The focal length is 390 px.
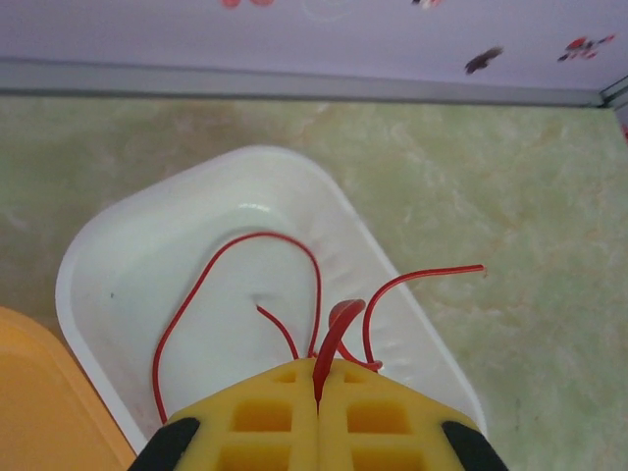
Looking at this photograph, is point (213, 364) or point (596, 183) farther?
point (596, 183)

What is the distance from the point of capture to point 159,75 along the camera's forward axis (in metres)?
0.30

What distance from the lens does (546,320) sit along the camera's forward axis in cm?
37.0

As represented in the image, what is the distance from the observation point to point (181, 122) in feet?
0.93

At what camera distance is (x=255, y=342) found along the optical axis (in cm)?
25.4

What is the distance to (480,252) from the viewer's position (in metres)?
0.36

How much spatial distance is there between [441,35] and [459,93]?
0.302 feet

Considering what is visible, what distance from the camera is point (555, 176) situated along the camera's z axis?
444 mm

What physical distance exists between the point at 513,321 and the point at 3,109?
1.402 feet

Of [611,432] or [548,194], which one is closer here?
[611,432]

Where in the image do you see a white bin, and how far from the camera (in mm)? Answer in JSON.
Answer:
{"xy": [99, 255], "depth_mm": 193}

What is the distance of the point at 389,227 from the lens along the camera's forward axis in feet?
1.08

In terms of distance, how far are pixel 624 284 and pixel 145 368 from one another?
0.50 m

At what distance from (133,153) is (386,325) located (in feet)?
0.69

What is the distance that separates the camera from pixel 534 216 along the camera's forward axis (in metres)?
0.41

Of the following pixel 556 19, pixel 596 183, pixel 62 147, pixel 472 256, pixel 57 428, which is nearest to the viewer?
pixel 57 428

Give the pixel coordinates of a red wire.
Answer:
(339, 325)

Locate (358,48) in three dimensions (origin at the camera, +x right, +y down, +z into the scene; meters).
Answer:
(0.041, -0.170, 0.349)

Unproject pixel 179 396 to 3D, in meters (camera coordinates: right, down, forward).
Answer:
(-0.080, 0.096, 0.227)
